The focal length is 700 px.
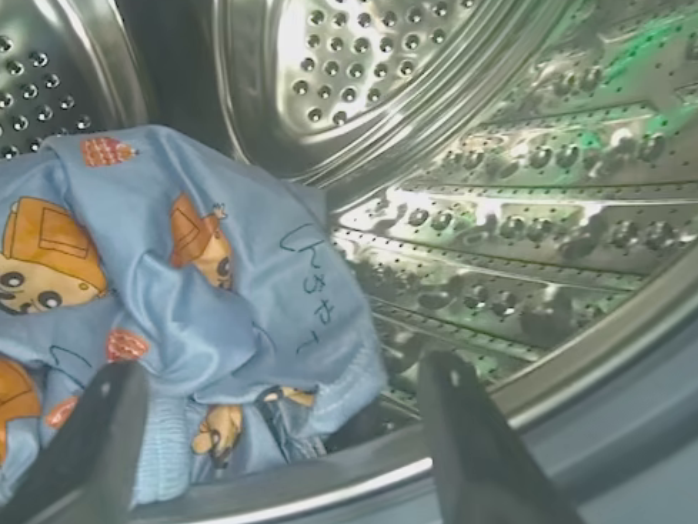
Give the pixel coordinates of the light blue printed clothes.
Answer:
(132, 280)

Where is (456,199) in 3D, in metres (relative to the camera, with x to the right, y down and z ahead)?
(0.062, -0.037, 0.421)

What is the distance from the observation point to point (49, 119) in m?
0.41

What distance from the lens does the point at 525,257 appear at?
14.51 inches

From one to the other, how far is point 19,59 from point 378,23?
0.21m

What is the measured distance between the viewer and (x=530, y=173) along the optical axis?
39.5 cm

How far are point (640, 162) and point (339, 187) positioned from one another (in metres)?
0.19

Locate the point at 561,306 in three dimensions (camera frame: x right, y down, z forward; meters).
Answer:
(0.099, 0.021, 0.336)

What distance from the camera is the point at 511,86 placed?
43.5 centimetres

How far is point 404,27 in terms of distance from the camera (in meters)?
0.44

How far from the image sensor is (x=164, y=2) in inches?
14.78

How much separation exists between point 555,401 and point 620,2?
26.1 centimetres

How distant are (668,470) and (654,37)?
0.826 ft

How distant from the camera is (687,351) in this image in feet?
0.61

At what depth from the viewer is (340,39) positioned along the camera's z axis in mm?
431
